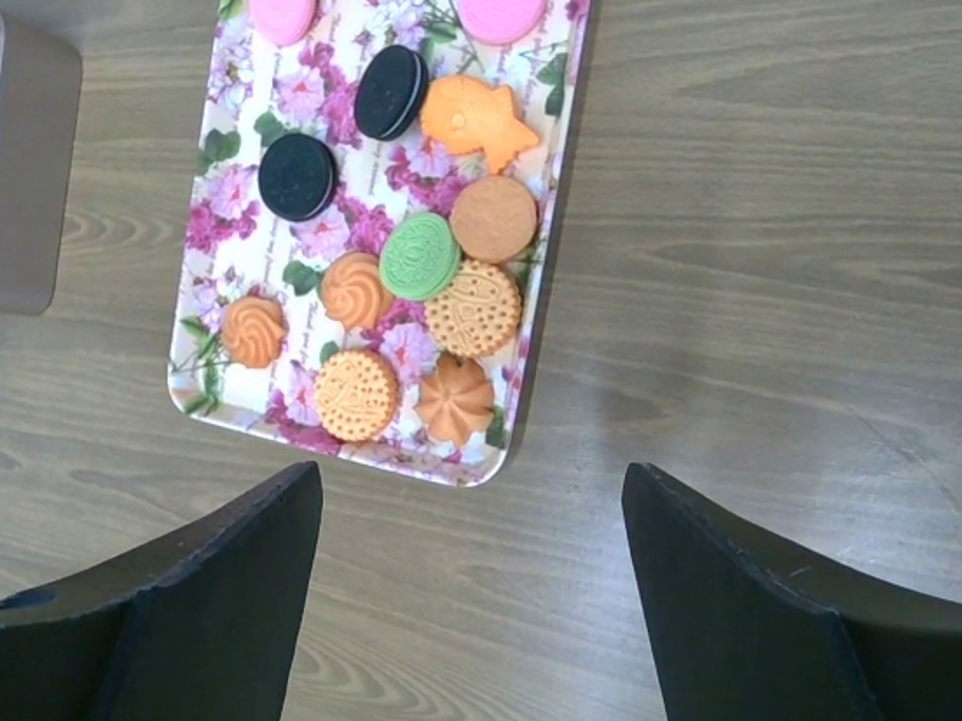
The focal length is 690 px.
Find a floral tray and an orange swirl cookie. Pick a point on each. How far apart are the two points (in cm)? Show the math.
Floral tray: at (266, 91), depth: about 38.6 cm
Orange swirl cookie: at (355, 297), depth: about 35.0 cm
Gap across the image: about 13.6 cm
Depth gap = 38.6 - 35.0 = 3.6 cm
Straight-line distance = sqrt(gap across the image^2 + depth gap^2) = sqrt(13.6^2 + 3.6^2) = 14.1 cm
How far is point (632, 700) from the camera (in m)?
0.32
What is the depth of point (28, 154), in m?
0.42
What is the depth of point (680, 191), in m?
0.31
